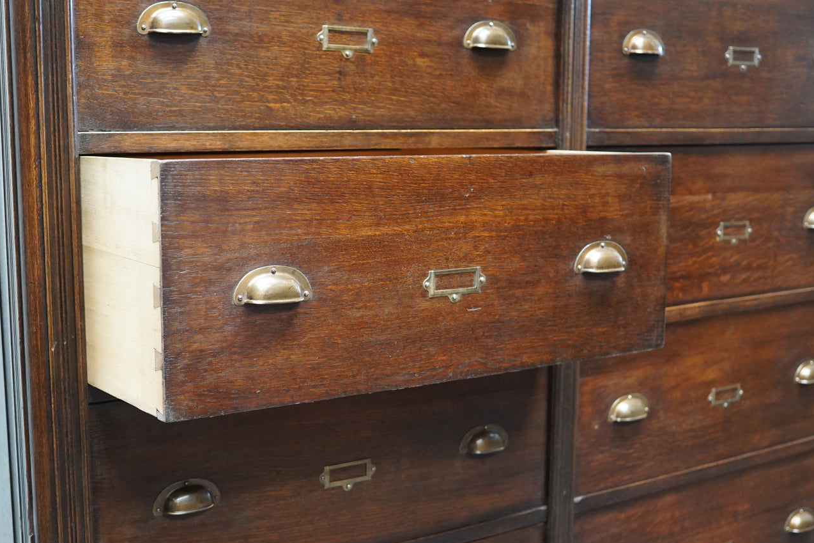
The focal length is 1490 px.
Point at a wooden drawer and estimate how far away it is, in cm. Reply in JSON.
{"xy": [363, 274], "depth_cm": 165.8}
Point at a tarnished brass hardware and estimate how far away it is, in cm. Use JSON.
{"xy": [272, 286], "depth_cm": 158.4}
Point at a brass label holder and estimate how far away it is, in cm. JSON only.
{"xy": [454, 290], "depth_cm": 172.5}
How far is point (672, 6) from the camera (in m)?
2.162
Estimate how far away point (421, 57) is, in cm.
192.3
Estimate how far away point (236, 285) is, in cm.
157.8
